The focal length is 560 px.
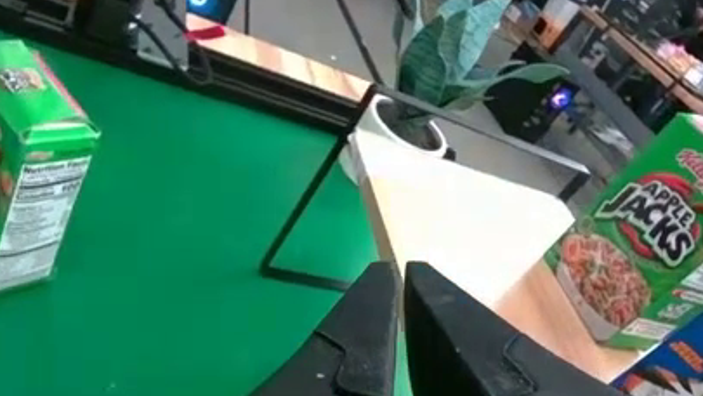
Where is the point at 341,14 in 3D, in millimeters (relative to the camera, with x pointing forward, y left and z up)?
(3254, 59, 1053)

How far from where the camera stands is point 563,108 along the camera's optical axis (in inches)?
139.65

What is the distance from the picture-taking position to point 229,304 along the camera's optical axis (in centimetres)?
40.6

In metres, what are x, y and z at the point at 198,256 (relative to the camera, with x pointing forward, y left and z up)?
(0.426, 0.114, -0.044)

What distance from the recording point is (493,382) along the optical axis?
0.062 meters

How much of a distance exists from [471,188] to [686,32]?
12.718ft

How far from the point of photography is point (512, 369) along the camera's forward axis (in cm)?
6.4

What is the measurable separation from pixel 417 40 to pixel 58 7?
0.347 metres

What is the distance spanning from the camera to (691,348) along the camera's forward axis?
0.726ft

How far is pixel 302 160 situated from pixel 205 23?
0.228m

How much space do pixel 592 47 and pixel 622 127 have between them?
68.0cm

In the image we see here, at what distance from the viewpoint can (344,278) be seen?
1.601ft

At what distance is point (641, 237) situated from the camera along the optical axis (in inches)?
12.26

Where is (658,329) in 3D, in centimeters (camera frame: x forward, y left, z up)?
(31.7, -17.4, -7.4)

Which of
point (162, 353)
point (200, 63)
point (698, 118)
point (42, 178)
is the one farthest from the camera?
point (200, 63)

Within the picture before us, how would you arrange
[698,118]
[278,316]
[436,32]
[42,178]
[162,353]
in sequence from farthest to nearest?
1. [436,32]
2. [278,316]
3. [162,353]
4. [698,118]
5. [42,178]

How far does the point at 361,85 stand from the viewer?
31.56 inches

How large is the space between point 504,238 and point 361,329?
298 millimetres

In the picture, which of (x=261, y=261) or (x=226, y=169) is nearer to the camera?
(x=261, y=261)

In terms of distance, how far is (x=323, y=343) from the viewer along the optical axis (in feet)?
0.239

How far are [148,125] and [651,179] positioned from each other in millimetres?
406

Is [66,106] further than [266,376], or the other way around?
[266,376]

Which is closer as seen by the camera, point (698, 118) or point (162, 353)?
point (698, 118)
